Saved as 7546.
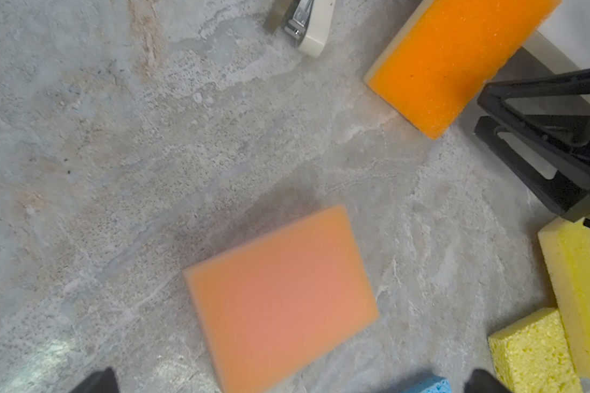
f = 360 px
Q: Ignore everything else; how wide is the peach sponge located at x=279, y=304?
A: Best guess: 10.0 cm.
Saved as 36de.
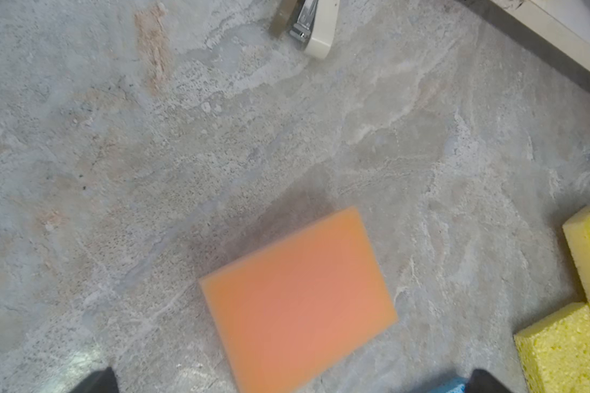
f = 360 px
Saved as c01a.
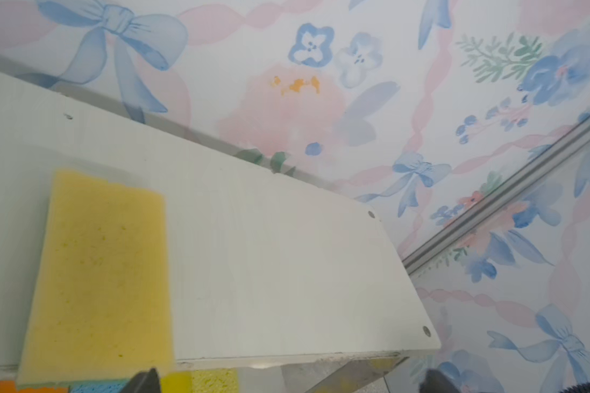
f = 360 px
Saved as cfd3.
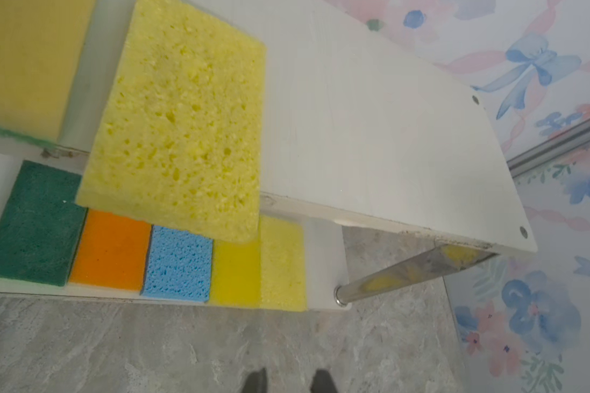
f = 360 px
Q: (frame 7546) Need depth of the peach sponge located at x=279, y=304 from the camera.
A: About 19.9 cm from the camera.
